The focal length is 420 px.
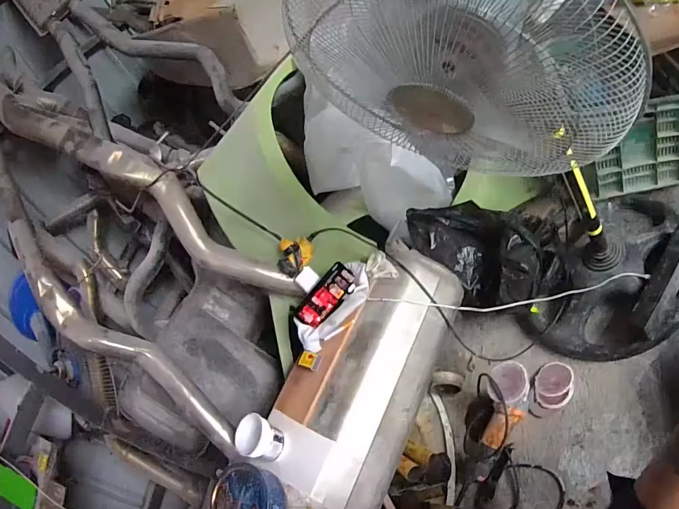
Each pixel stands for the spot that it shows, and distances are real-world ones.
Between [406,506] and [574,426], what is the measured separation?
416 mm

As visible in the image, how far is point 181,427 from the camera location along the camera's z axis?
1286 millimetres

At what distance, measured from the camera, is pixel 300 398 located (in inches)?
34.82

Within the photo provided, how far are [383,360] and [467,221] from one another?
40.4 cm

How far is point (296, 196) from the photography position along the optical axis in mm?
1041

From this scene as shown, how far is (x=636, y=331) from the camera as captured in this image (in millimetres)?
722

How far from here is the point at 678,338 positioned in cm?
66.4

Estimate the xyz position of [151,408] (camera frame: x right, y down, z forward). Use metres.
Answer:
(-0.698, 0.522, 1.291)

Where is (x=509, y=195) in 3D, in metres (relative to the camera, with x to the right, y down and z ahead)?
(0.501, -0.177, 1.152)

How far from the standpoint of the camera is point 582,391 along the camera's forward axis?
0.77 m

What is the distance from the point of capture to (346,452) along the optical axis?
75.8 centimetres

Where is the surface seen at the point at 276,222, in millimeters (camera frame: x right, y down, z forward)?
(-158, -75, 1023)

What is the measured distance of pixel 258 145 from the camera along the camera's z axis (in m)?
1.04

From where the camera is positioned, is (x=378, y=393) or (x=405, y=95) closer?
(x=405, y=95)

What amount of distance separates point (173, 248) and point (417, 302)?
1.22 meters

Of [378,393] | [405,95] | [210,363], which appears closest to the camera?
[405,95]

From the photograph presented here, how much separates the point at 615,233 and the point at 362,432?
75.9 cm

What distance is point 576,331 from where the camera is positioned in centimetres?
84.1

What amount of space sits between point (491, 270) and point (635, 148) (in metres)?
0.51

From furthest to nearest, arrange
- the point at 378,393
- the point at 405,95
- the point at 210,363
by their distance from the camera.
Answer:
the point at 210,363, the point at 378,393, the point at 405,95

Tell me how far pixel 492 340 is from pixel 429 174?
1.545 ft
